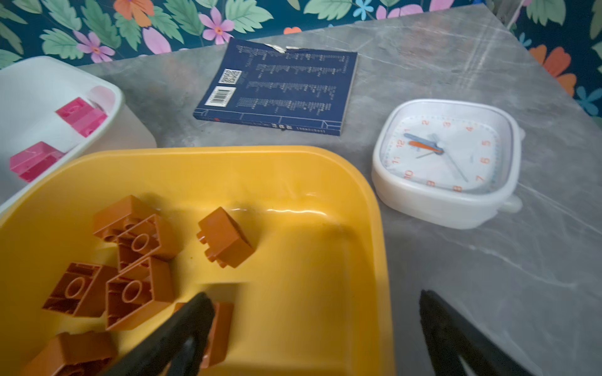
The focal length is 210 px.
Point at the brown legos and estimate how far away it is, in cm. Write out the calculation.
Location: (224, 238)
Edge pixels: (206, 216), (238, 265)
Apparent size = sqrt((238 - 206)^2 + (265 - 216)^2) = 59 px
Physical size ≈ 4.3 cm
Depth = focal length * physical size / apparent size = 210 * 4.3 / 59 = 15.3 cm
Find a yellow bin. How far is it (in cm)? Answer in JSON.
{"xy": [293, 182], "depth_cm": 15.9}
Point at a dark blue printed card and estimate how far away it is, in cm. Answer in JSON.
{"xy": [280, 87], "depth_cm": 26.9}
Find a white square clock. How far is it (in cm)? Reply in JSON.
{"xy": [447, 156], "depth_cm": 15.1}
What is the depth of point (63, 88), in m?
0.294
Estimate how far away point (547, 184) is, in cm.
17.1
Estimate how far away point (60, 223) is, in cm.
15.8
